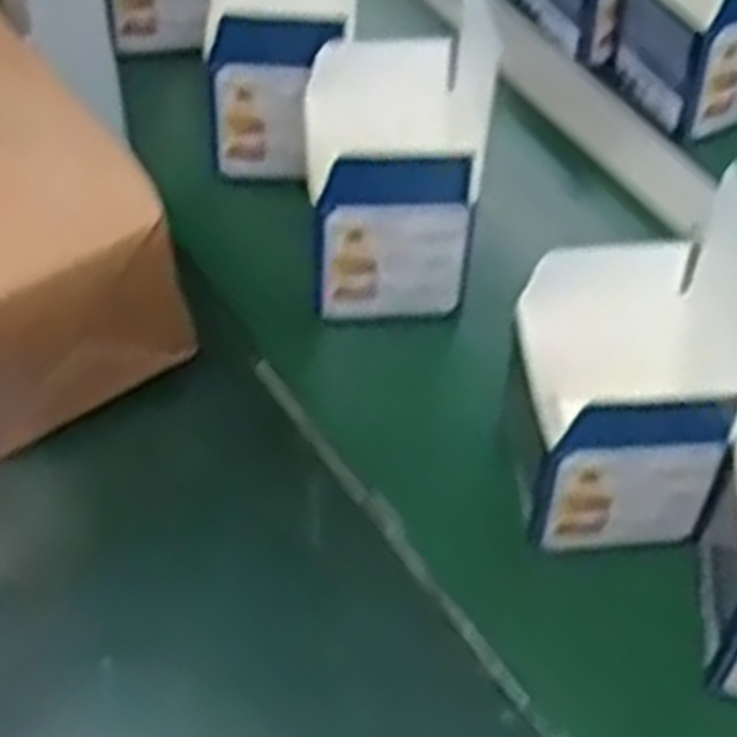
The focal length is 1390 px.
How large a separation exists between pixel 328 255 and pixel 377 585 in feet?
0.543

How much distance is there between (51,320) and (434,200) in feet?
0.633

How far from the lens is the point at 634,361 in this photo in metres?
0.638

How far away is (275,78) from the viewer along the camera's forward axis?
0.742 meters

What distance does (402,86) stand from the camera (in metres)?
0.713

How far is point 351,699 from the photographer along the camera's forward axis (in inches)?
24.56

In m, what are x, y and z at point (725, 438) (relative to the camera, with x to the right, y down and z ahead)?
(0.152, 0.029, 0.602)

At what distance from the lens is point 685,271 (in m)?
0.626

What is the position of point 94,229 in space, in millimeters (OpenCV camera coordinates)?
(-124, -63, 622)

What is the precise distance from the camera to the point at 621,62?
2.742 feet

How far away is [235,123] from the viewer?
0.762m

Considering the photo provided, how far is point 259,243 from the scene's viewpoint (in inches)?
35.05

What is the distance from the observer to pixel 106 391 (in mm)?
693

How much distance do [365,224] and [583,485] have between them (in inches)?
6.64

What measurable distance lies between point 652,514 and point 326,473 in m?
0.155

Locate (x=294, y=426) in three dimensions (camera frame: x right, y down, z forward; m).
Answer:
(-0.038, 0.029, 0.704)

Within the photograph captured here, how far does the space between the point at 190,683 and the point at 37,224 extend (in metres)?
0.216
